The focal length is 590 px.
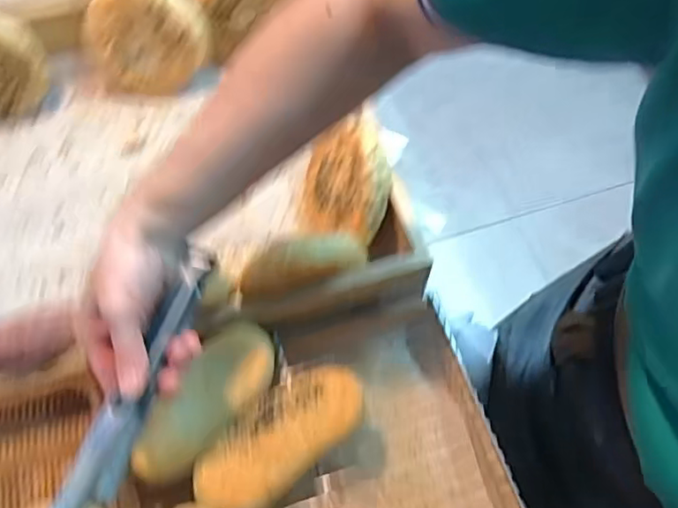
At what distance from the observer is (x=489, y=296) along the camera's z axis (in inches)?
62.04

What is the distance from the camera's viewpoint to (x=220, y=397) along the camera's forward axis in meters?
0.464

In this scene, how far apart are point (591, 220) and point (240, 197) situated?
132.0 cm

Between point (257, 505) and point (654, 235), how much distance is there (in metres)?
0.334

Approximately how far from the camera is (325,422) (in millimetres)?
456

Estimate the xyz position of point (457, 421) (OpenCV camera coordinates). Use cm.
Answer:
(10.5, 14.9, 50.5)

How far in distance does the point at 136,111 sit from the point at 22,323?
0.305 metres

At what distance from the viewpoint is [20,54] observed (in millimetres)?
627

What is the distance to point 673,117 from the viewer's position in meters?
0.232

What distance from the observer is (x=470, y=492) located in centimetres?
48.5

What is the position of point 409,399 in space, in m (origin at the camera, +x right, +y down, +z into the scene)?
(0.063, 0.132, 0.516)

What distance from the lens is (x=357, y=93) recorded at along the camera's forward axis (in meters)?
0.394

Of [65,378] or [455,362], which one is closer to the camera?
[65,378]

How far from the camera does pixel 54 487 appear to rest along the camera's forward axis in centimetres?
45.4

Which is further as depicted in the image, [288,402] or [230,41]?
[230,41]

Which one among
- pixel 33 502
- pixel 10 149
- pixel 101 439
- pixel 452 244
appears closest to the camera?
pixel 101 439

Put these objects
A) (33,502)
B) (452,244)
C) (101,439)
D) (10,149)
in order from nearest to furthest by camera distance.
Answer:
(101,439) < (33,502) < (10,149) < (452,244)

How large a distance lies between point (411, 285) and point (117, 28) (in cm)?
39.9

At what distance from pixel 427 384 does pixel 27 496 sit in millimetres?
341

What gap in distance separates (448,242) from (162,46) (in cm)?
101.0

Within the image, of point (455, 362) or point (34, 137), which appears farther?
point (34, 137)

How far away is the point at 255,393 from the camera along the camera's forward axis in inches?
18.48

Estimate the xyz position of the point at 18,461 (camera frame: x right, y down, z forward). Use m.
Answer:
(-0.258, 0.169, 0.464)
